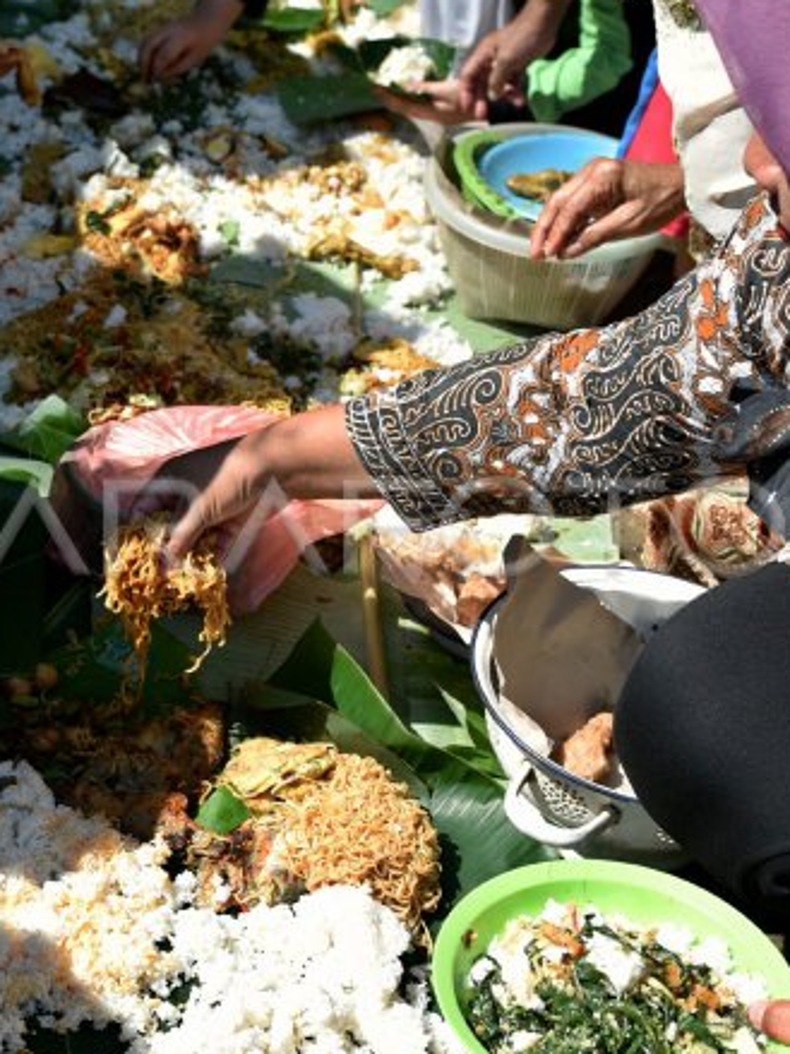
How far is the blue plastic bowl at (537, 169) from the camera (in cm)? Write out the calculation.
Edge pixels: (451, 150), (615, 150)
True span: about 32.0 cm
Span in the image = 615 - 451 = 164 px
Focal length: about 1910 px
Distance = focal length * true span / span in the image = 1910 * 32.0 / 164 = 372.7 cm
